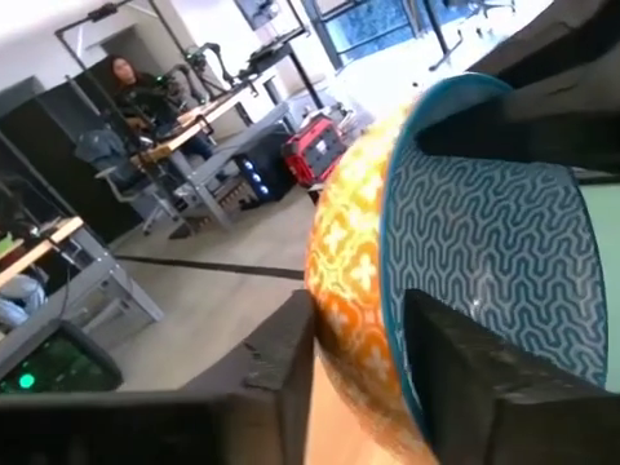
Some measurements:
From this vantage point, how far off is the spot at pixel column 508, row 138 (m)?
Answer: 0.132 m.
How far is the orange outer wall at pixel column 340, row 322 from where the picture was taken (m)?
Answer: 0.092 m.
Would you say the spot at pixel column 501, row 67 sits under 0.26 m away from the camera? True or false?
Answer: True.
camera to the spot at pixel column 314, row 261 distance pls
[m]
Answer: 0.103 m.
